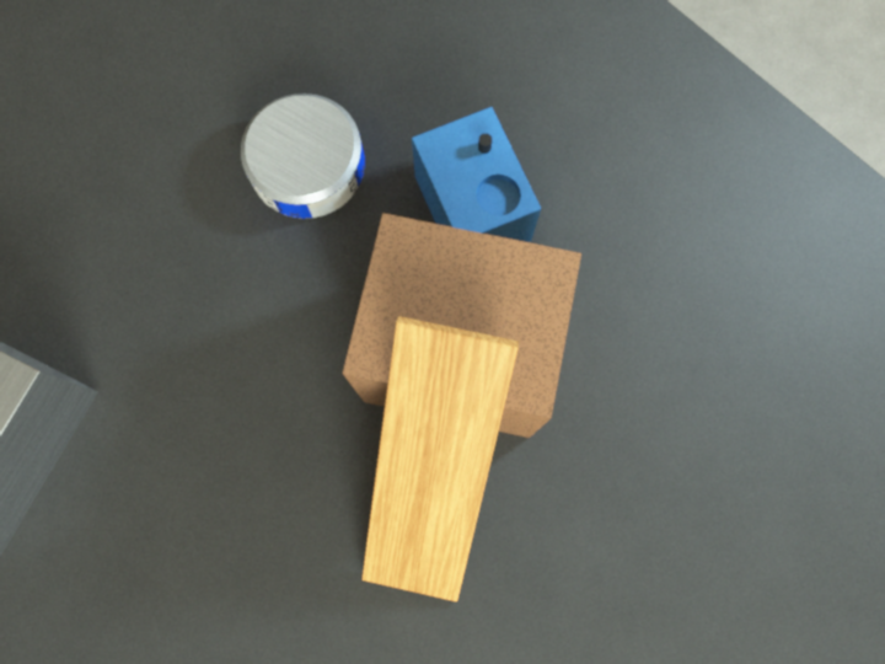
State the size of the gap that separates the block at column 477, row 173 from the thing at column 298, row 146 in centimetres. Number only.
4
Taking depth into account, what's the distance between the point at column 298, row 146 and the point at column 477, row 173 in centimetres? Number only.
13
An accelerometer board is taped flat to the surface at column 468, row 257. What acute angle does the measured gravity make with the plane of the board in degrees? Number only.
90
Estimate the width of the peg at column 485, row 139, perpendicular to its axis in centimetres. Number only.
1
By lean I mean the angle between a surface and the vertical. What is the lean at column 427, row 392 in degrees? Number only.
44
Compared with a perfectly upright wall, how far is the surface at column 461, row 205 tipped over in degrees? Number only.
90
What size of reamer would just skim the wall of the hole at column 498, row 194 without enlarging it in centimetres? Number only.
3
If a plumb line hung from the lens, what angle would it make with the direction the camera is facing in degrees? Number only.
13
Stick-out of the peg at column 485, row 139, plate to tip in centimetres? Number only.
1
